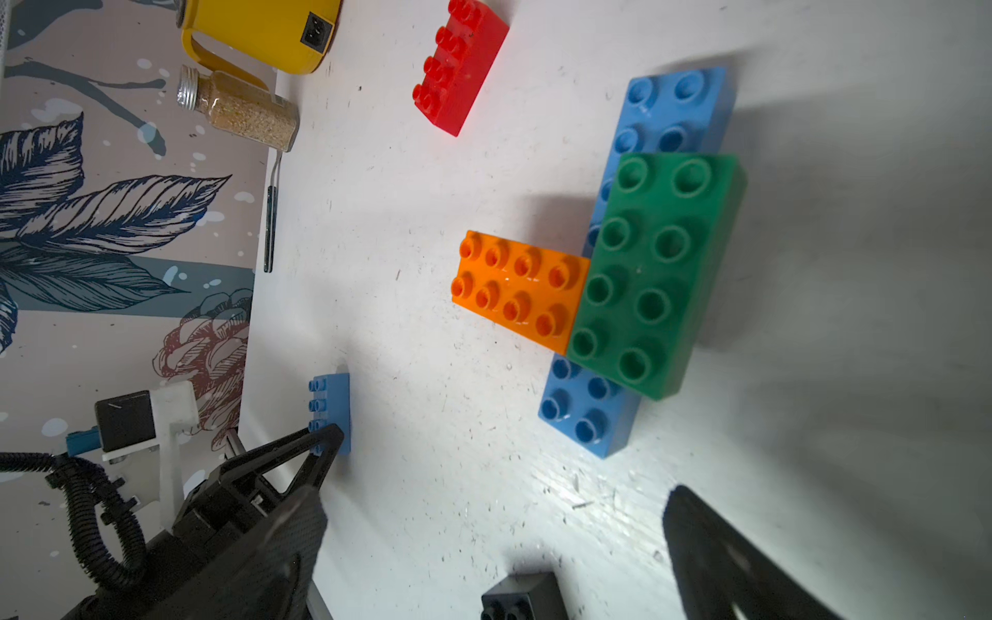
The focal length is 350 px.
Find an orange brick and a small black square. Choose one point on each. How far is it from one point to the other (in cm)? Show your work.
Orange brick: at (518, 282), depth ≈ 13.4 cm
Small black square: at (125, 420), depth ≈ 22.3 cm
Gap across the image ≈ 25.8 cm
Depth gap = 22.3 − 13.4 = 8.9 cm
Total distance = √(gap across the image² + depth gap²) = √(25.8² + 8.9²) = 27.3 cm
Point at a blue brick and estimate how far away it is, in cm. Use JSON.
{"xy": [587, 405], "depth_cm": 12.9}
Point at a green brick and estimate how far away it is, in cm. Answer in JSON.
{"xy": [677, 197], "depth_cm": 9.6}
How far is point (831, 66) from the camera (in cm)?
10.4
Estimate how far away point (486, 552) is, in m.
0.187
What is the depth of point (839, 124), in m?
0.102
